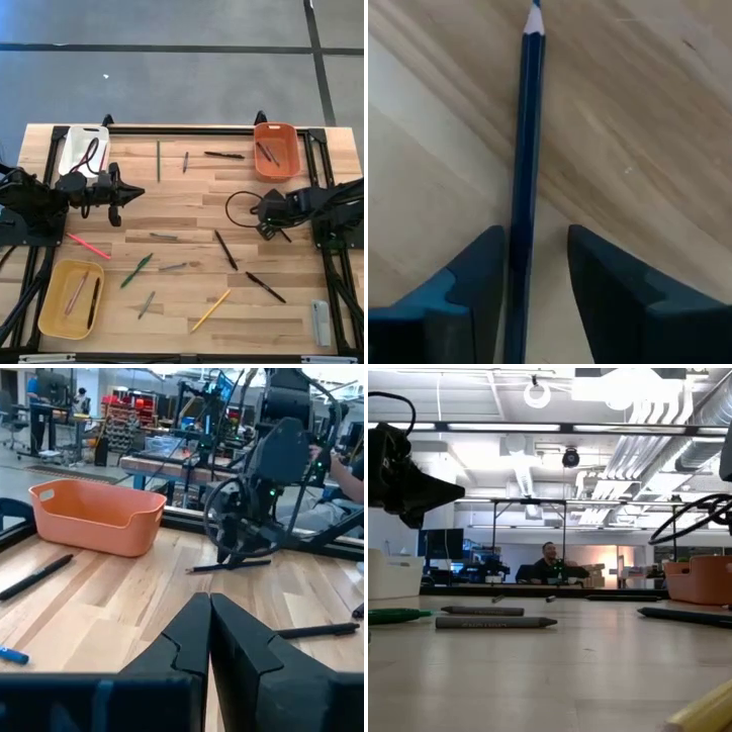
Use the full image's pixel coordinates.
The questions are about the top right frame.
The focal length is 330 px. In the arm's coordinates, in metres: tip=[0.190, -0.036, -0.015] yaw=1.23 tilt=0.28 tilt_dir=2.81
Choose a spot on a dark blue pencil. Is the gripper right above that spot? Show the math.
Dark blue pencil: at (525, 120)
Where the gripper would land: (538, 236)
Offset right in the picture ≈ -0.005 m
Offset up in the picture ≈ 0.038 m
Picture right, in the arm's axes = (cos(yaw), sin(yaw)) = (cos(1.23), sin(1.23)) = (0.334, 0.942)
Picture up, in the arm's axes = (-sin(yaw), cos(yaw)) = (-0.942, 0.334)
Move = offset right · picture right + offset up · picture up = -0.005 · (0.334, 0.942) + 0.038 · (-0.942, 0.334) = (-0.037, 0.008) m
New position = tip + move = (0.190, -0.036) + (-0.037, 0.008) = (0.153, -0.028) m
Distance to move = √((-0.037)² + 0.008²) = 0.038 m
Lined up (within 0.02 m)? 0.038 ≥ 0.02, so no
